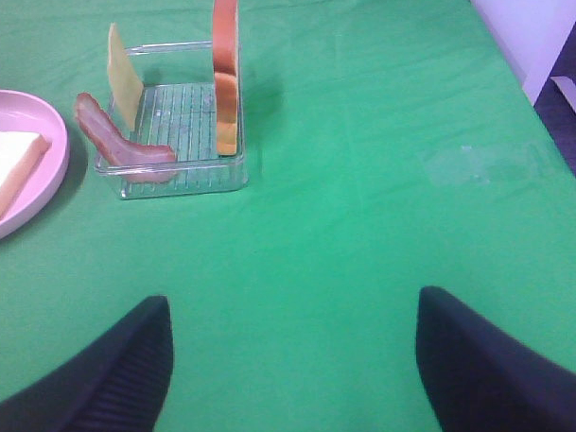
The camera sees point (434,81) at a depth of 0.55 m.
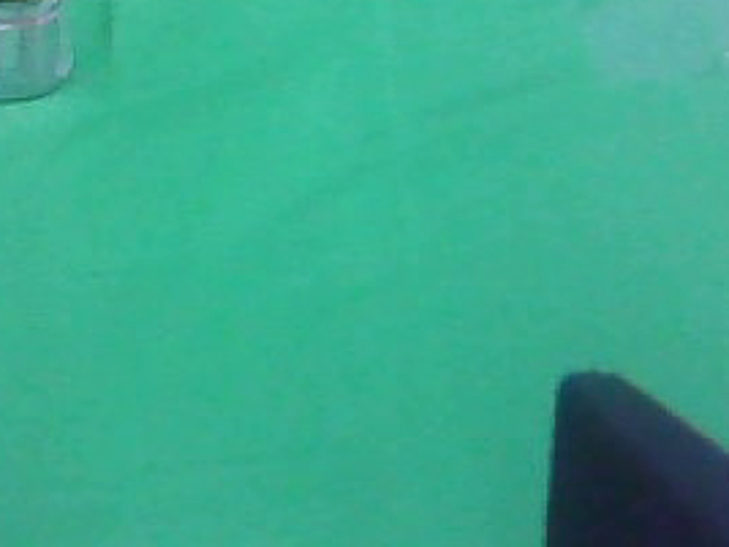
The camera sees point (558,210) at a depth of 0.44 m.
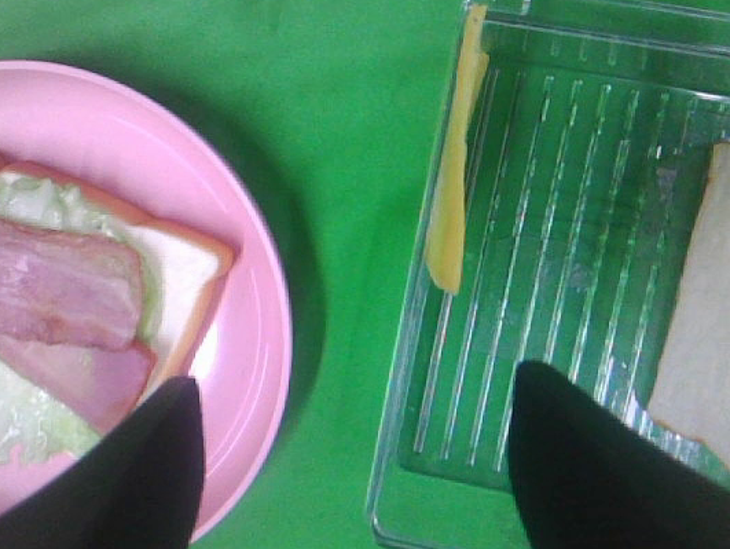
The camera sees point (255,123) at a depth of 0.28 m.
